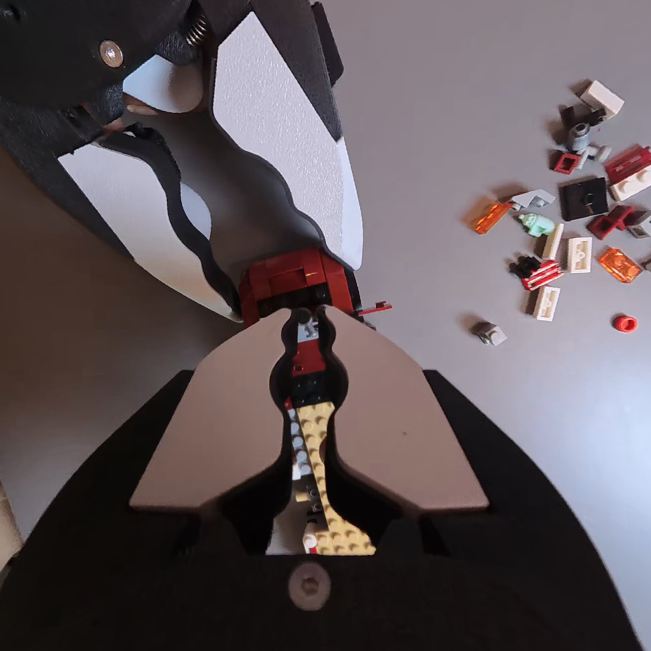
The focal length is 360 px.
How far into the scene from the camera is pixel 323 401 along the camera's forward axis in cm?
17.1

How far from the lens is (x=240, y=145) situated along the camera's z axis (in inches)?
4.59

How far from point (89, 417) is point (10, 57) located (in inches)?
7.37

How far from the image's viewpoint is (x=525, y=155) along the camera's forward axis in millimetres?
174

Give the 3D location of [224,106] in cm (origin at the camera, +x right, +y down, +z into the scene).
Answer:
(-3.1, -6.6, 10.9)

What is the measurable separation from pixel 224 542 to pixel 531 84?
21.3 cm

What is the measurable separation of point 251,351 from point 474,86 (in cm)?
16.3

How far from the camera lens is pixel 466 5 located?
167 mm

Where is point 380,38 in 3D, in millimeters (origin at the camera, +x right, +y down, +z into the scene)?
(25, -134, 172)

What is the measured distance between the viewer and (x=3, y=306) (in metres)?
0.21

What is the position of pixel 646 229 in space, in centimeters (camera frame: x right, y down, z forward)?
(14.1, -4.2, 16.6)

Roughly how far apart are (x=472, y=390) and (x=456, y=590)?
15.4cm

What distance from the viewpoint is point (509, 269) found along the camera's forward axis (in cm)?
18.1

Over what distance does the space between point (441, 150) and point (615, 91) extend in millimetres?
75

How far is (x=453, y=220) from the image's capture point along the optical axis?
7.11 inches

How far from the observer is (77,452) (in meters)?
0.22

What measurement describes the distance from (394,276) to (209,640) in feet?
0.54

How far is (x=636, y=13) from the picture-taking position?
16.2 cm
